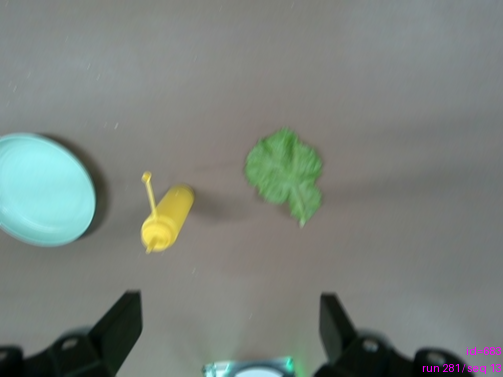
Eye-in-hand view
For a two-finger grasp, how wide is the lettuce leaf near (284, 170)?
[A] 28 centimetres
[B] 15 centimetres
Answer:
[B] 15 centimetres
